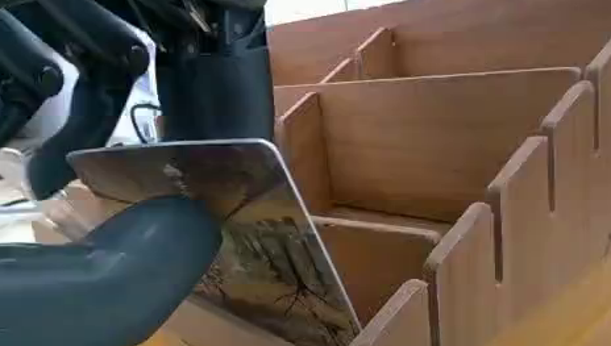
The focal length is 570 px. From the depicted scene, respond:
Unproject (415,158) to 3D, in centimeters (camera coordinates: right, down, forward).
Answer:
(4.1, -0.6, 22.2)

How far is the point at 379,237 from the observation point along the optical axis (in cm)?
15.0

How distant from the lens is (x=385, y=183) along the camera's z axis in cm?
23.3

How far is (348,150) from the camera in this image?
0.238 meters

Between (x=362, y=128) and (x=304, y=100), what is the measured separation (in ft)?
0.084

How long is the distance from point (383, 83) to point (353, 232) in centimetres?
8.4

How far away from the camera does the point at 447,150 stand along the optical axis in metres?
0.213

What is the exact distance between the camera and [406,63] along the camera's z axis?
26.7cm

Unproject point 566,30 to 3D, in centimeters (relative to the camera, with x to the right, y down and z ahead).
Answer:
(9.4, -5.2, 21.9)

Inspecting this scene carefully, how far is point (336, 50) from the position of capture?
29.1cm

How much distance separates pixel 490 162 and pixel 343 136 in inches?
2.33

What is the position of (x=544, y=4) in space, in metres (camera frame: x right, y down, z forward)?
(0.087, -0.063, 0.221)

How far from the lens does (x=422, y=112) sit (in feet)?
0.703

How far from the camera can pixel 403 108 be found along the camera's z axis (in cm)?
21.8

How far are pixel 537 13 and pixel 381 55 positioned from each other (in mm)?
67

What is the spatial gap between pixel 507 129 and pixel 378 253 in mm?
75

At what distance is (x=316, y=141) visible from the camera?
0.237 metres
